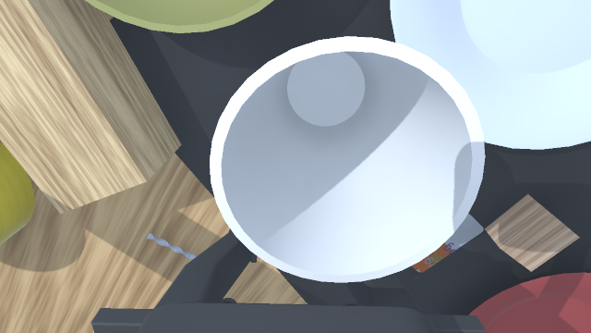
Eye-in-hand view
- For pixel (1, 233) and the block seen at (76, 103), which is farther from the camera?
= pixel (1, 233)
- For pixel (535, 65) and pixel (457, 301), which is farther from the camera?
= pixel (457, 301)
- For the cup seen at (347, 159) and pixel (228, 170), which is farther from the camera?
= cup seen at (347, 159)
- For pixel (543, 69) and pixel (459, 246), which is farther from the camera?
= pixel (459, 246)
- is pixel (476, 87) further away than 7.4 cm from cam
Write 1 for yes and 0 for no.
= 1
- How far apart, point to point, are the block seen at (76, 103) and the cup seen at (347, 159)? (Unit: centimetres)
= 12
